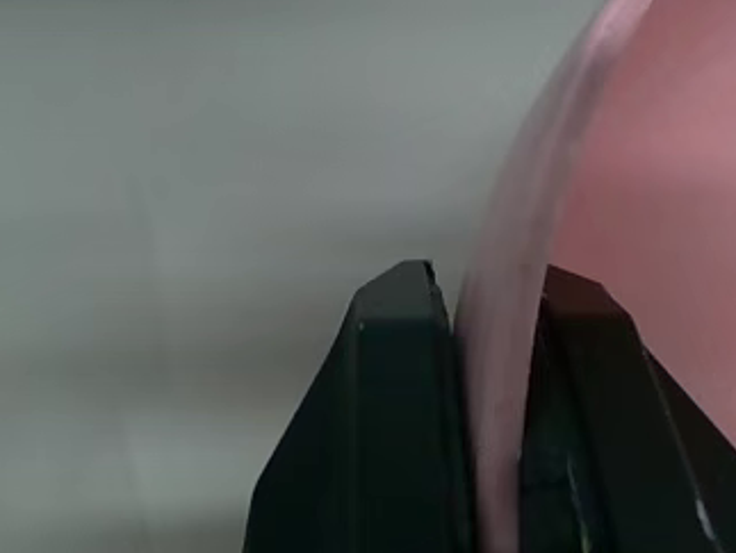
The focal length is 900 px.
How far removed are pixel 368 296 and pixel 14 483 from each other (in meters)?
0.095

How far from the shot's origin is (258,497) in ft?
0.213

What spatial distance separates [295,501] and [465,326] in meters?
0.020

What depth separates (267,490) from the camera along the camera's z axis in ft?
0.213

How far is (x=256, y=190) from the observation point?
0.173 m

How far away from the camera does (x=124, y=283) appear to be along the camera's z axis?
16.2 cm

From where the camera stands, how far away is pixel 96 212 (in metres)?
0.165

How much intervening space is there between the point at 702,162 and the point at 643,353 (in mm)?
58

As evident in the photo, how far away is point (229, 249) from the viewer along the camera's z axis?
0.168 m

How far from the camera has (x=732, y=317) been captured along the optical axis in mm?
125

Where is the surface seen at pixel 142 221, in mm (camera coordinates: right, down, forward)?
(-42, -10, 166)

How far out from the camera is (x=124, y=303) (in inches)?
6.32

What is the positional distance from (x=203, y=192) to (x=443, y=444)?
11.5cm

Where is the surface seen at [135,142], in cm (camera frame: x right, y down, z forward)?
(-4.5, -2.6, 17.1)

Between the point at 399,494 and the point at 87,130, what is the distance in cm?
12.8

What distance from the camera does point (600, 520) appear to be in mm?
60

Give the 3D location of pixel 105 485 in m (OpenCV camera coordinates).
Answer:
(-0.043, 0.034, 0.150)
